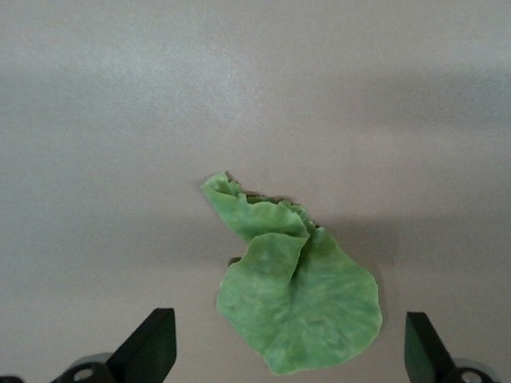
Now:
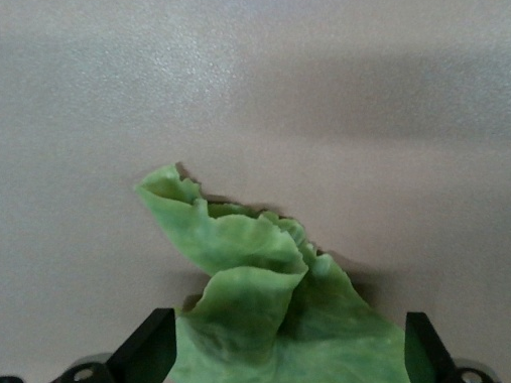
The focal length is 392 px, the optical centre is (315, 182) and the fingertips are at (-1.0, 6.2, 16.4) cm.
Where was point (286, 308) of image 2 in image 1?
[297, 260]
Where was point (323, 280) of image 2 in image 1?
[319, 243]
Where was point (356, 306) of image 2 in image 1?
[342, 259]
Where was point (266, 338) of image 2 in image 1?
[284, 279]
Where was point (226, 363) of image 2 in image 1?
[259, 296]
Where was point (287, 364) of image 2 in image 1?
[298, 301]
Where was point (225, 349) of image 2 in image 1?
[258, 287]
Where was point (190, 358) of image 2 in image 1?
[235, 298]
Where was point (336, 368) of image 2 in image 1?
[331, 305]
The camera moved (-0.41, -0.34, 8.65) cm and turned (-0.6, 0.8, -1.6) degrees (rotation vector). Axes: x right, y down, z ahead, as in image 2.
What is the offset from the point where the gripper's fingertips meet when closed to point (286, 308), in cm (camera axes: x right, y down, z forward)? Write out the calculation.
In image 1: (297, 260)
Lens distortion: small
Without the rotation = (297, 260) rotated by (0.6, -0.8, 1.6) degrees = (289, 255)
Shift in y = 255 - 308 = -53 px
Pixels from centre = 255 - 182 = 73 px
Depth = (focal length * move down - pixels from centre * move ahead) / shift = (392 * (-0.34) - 73 * 8.65) / (-53) = (-133.28 - 631.45) / (-53) = -764.73 / (-53) = 14.4 cm
Right of the camera = (x - centre x) * depth / focal length = (286 - 315) * 14.4 / 392 = -1.1 cm
Down from the camera = (y - centre y) * depth / focal length = (308 - 182) * 14.4 / 392 = 4.6 cm
From the fingertips = (right, down, depth) - fingertips = (-1.1, 4.6, 14.4) - (-1.0, 6.2, 16.4) = (-0.1, -1.6, -2.0) cm
Between the fingers? maybe
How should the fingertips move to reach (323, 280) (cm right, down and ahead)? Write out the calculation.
In image 1: (319, 243)
Lens distortion: small
Without the rotation = (319, 243) rotated by (0.6, -0.8, 1.6) degrees = (312, 239)
Shift in y = 239 - 280 = -41 px
Pixels from centre = 239 - 182 = 57 px
Depth = (focal length * move down - pixels from centre * move ahead) / shift = (392 * (-0.34) - 57 * 8.65) / (-41) = (-133.28 - 493.05) / (-41) = -626.33 / (-41) = 15.3 cm
Right of the camera = (x - centre x) * depth / focal length = (323 - 315) * 15.3 / 392 = 0.3 cm
Down from the camera = (y - centre y) * depth / focal length = (280 - 182) * 15.3 / 392 = 3.8 cm
From the fingertips = (right, down, depth) - fingertips = (0.3, 3.8, 15.3) - (-1.0, 6.2, 16.4) = (1.3, -2.4, -1.1) cm
Between the fingers? no
